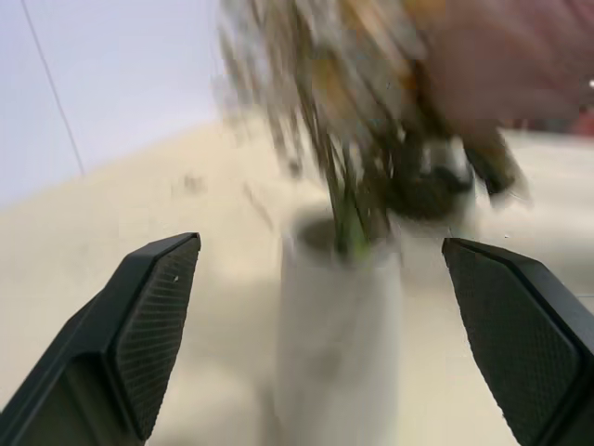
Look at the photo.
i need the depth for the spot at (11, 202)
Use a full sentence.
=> From where the picture was taken, the spot at (11, 202) is about 0.508 m away.
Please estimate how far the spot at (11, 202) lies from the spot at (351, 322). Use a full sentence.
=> The distance of the spot at (11, 202) from the spot at (351, 322) is about 0.555 m.
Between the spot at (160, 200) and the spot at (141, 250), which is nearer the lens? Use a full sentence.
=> Out of the spot at (141, 250) and the spot at (160, 200), closest to the camera is the spot at (141, 250).
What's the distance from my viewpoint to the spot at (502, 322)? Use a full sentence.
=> Relative to the camera, the spot at (502, 322) sits at a depth of 0.074 m.
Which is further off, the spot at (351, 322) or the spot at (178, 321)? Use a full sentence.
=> Between the spot at (351, 322) and the spot at (178, 321), the object deeper in the scene is the spot at (351, 322).
